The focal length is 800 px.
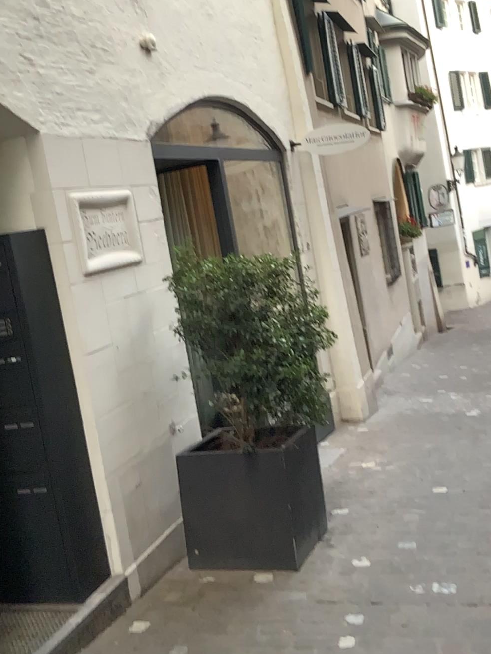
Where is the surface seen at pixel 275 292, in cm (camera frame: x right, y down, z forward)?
(16, -18, 412)

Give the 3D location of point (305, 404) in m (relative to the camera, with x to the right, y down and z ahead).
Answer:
(0.31, 0.40, 4.10)

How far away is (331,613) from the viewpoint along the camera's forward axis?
3488mm

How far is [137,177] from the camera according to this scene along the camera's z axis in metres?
4.49

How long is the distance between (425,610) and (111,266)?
2.22 m

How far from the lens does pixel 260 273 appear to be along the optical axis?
407 cm

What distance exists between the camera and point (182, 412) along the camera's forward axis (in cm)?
475

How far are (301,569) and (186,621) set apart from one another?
0.69m

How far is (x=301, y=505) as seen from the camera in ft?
13.9

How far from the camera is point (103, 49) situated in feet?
13.9

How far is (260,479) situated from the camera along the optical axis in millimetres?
4122

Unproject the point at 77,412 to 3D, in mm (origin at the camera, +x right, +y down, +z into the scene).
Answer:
(-778, 393, 3769)

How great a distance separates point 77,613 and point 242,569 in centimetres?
88

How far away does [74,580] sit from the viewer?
3751mm

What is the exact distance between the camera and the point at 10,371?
3.62 m
